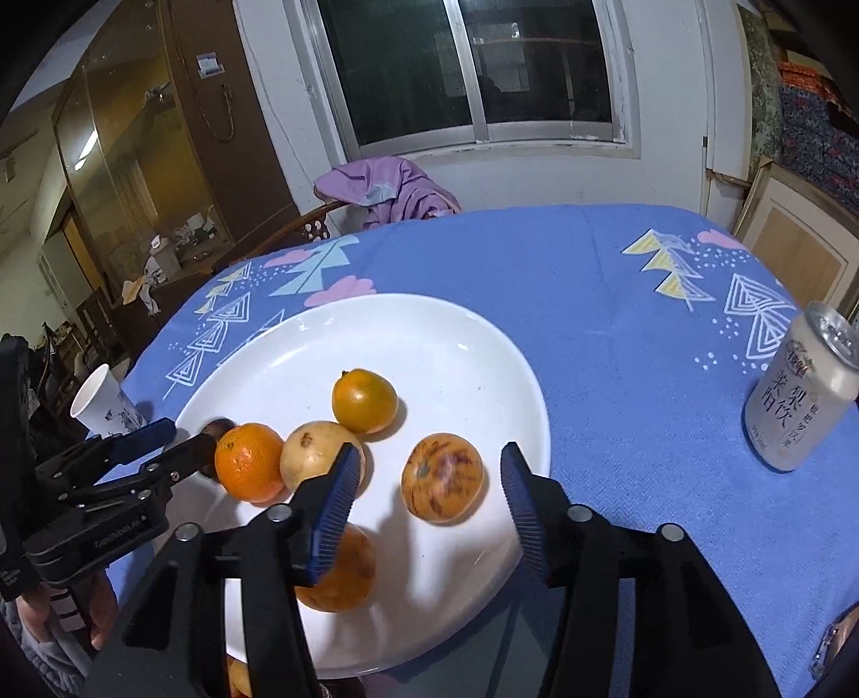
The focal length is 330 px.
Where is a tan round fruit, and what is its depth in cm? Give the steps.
Pixel: (443, 473)
Endpoints: (423, 520), (461, 437)
Size in pixels = √((461 - 423)² + (520 - 437)²) = 91 px
True size ≈ 4.0 cm
Distance = focal length · true size / size in pixels = 330 · 4.0 / 91 = 14.5 cm
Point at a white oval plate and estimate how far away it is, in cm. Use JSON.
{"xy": [460, 379], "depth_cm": 20.5}
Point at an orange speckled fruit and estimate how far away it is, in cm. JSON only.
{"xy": [248, 449], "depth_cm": 15.4}
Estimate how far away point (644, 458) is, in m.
0.15
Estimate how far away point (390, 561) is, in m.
0.14
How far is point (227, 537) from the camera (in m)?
0.07
